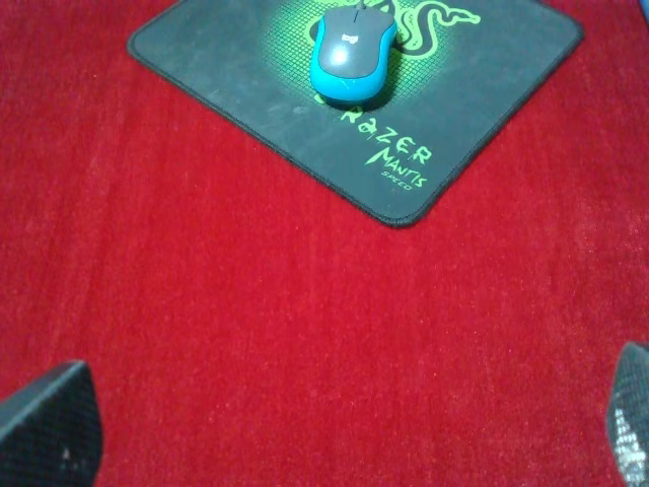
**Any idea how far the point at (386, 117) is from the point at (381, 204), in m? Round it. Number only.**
0.08

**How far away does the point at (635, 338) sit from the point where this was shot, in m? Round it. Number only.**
0.36

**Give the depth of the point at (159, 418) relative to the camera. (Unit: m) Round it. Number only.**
0.12

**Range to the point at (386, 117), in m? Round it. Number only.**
0.44

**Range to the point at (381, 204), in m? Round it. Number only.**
0.40

